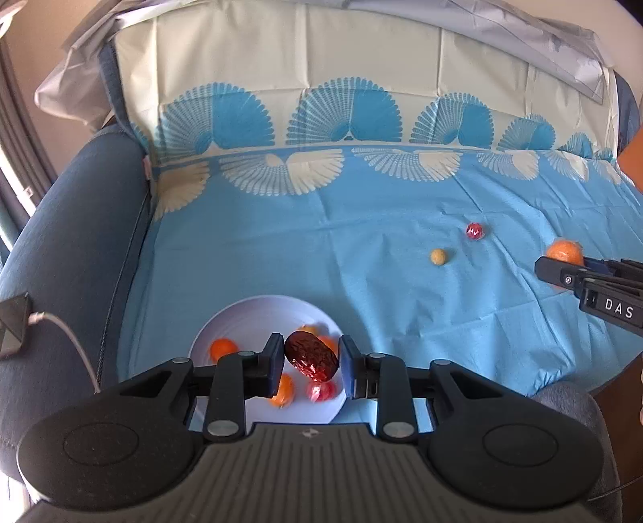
Question: How far is it from point (x=218, y=104) over to point (x=444, y=45)? Answer in metres.
Answer: 0.529

Question: what is distance between point (x=343, y=149) and point (x=390, y=297)
Answer in metres.
Answer: 0.384

Question: Give me the depth of point (x=444, y=45). Answer in metres.
Answer: 0.498

Question: Using depth, how far is point (x=122, y=155) from point (x=361, y=50)? Answer in metres.
Answer: 0.529

Question: Estimate how far from the lens point (x=494, y=274) is. Answer in metres.
Answer: 0.427

